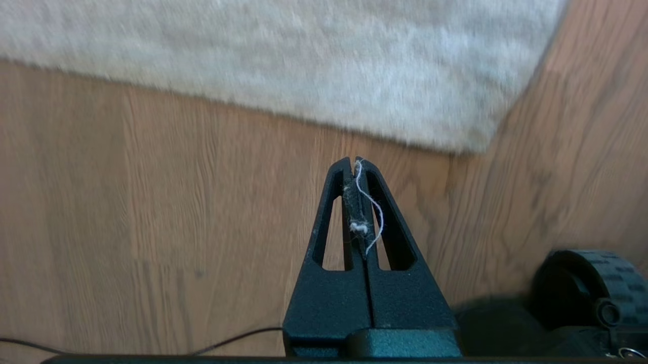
Of the two, the point at (601, 322) and the point at (150, 319), the farther is the point at (150, 319).
The camera sees the point at (272, 333) at a depth of 587 mm.
In this photo, of the point at (330, 17) and the point at (198, 303), the one closer to the camera is the point at (330, 17).
